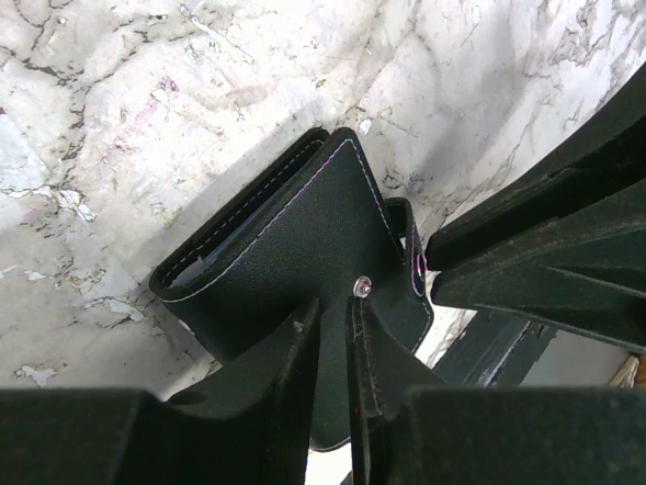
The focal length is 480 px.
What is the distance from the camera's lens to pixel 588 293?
0.511 feet

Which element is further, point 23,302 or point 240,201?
point 240,201

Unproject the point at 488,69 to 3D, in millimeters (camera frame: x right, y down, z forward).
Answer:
(80, -83, 223)

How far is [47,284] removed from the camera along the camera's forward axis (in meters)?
0.115

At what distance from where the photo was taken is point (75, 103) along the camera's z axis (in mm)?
109

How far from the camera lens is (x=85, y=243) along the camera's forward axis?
0.388 ft

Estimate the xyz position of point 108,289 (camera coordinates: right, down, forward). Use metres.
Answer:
(-0.055, 0.012, 0.125)

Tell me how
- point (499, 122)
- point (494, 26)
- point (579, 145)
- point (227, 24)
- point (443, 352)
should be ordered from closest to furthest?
point (227, 24), point (579, 145), point (494, 26), point (499, 122), point (443, 352)

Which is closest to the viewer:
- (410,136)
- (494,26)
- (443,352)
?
(410,136)

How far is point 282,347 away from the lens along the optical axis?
0.100m

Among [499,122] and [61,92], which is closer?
[61,92]

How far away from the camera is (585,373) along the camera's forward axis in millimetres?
529

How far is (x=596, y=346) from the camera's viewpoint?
1.760 ft

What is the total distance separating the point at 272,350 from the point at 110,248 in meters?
0.053

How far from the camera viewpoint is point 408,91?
18.6 centimetres

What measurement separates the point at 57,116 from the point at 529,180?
0.137 meters

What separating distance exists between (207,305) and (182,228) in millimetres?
24

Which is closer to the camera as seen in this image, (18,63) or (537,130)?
(18,63)

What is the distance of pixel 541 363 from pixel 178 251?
36.6 cm

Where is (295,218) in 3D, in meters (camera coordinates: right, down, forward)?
(-0.008, -0.007, 0.138)

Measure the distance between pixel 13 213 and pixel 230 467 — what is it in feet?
0.276

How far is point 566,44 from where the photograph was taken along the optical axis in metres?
0.276

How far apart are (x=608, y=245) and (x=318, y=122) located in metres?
0.100
